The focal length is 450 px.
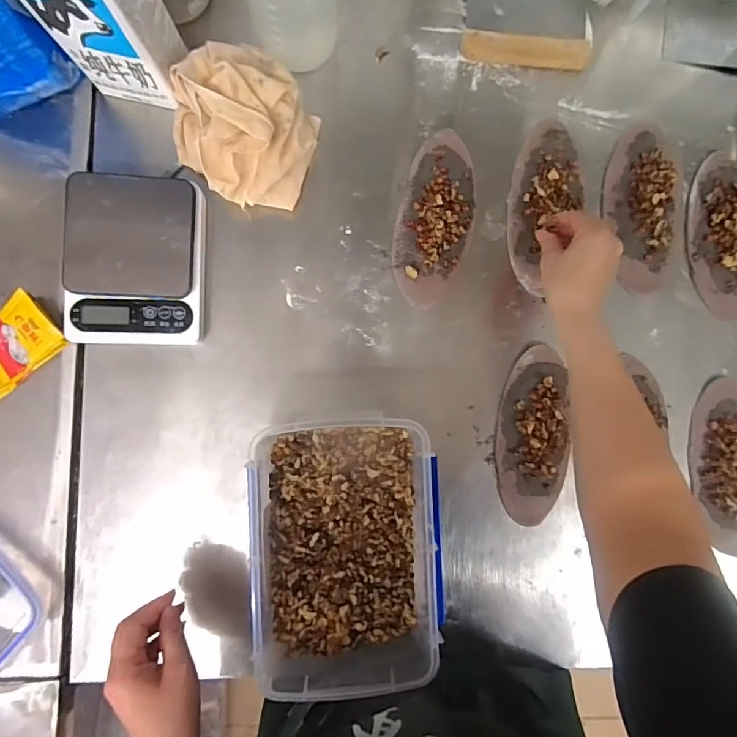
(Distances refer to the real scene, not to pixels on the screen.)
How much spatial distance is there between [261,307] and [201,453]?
0.173 m

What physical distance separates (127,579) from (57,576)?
6.7cm

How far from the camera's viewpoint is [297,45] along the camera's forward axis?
48.3 cm

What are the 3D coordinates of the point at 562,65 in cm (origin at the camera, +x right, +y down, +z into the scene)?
(22.5, -35.0, 51.5)

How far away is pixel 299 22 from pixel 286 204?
0.175 meters

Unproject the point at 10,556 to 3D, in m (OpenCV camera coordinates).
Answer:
(-0.369, 0.194, 0.486)

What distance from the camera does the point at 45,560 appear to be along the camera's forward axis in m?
0.490

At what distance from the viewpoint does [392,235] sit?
518 mm

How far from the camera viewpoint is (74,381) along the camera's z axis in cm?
49.8

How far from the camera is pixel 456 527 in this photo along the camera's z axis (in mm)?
515

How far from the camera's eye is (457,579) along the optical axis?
51.3 centimetres

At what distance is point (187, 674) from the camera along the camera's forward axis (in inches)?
15.46

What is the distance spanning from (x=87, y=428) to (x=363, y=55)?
0.520 metres

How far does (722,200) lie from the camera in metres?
0.520

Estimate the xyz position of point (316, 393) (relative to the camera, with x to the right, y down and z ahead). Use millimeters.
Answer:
(-58, 29, 521)

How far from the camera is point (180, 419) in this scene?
0.509 metres

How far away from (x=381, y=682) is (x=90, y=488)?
36.0 centimetres

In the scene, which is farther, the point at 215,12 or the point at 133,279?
the point at 215,12

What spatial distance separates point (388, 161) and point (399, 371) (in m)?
0.243

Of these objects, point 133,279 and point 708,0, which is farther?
point 708,0
